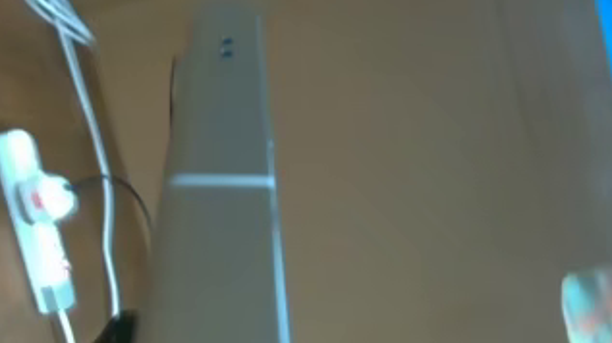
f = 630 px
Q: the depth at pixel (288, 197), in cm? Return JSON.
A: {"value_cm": 105.4}
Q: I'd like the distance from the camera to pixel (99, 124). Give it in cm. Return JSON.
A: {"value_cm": 98.9}
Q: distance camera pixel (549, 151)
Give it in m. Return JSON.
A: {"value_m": 1.049}
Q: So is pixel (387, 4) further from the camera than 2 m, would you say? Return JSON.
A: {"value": false}
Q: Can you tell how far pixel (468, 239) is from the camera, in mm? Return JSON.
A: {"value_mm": 1060}
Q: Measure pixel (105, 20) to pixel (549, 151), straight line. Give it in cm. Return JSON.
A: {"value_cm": 75.0}
